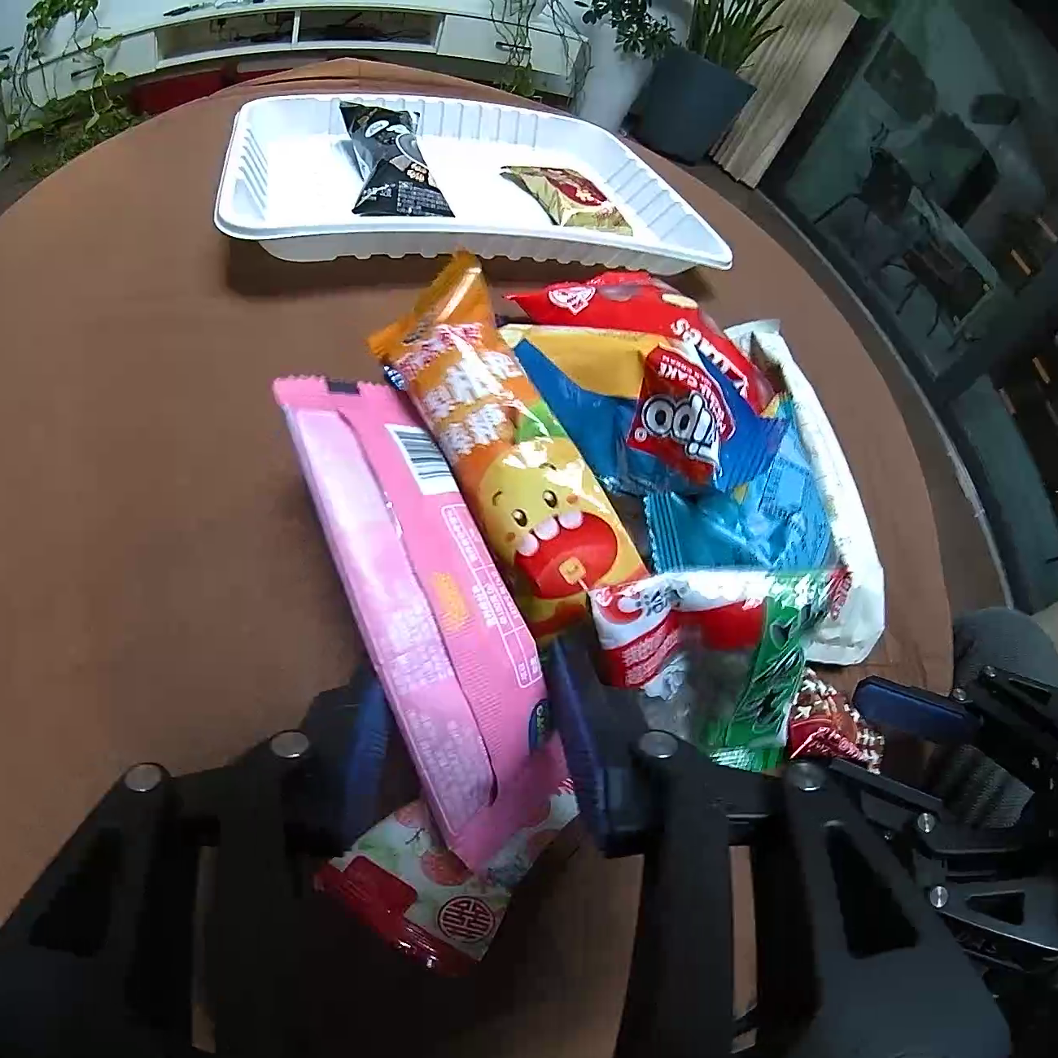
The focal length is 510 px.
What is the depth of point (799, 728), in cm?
12.7
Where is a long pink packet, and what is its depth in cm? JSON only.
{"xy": [408, 587], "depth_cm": 10.7}
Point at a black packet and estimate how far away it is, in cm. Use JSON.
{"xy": [391, 172], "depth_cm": 20.4}
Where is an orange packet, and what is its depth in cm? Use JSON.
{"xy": [513, 456], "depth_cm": 12.3}
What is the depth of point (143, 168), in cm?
21.8
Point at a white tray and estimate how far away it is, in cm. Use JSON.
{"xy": [261, 196], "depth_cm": 20.7}
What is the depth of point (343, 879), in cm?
10.1
